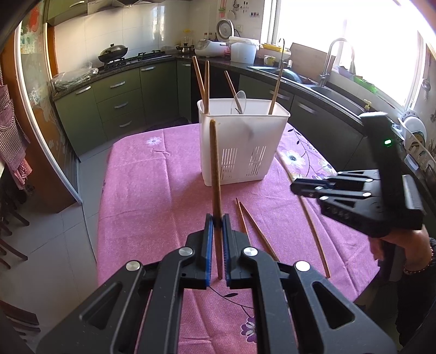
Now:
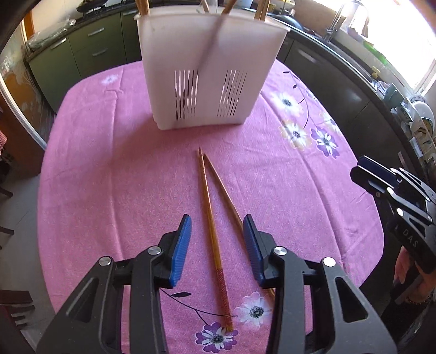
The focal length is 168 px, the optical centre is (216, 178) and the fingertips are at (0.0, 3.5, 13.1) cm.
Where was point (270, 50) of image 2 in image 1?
[279, 131]
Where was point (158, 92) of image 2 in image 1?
[210, 162]
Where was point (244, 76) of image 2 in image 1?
[263, 149]
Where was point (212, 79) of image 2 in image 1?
[244, 153]
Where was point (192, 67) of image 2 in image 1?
[233, 147]
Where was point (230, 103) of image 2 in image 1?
[255, 167]
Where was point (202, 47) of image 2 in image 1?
[239, 134]
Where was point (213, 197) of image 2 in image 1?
[249, 229]
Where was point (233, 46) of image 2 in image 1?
[258, 132]
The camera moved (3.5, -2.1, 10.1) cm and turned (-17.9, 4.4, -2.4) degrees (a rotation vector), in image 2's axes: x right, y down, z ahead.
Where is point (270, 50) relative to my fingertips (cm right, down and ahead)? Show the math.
Same point in image 1: (279, 131)
Lens distortion: too large to triangulate
Estimated depth: about 12.5 cm
Right of the camera: about 5.4 cm
Down from the camera: about -12.8 cm
Offset = (right, down, depth) - fingertips = (5.4, -12.8, 12.5) - (0.0, 3.5, 13.1) = (5.4, -16.3, -0.6) cm
If I closed now, would that point be between the fingertips? no
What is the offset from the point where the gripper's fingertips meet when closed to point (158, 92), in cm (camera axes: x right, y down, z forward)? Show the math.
Same point in image 1: (210, 162)
Lens distortion: too large to triangulate
Estimated depth: about 15.5 cm
Right of the camera: about -6.2 cm
Down from the camera: about -9.2 cm
Offset = (right, down, depth) - fingertips = (-6.2, -9.2, 15.5) - (0.0, 3.5, 13.1) = (-6.2, -12.7, 2.4) cm
If I closed now, would that point be between the fingertips? no
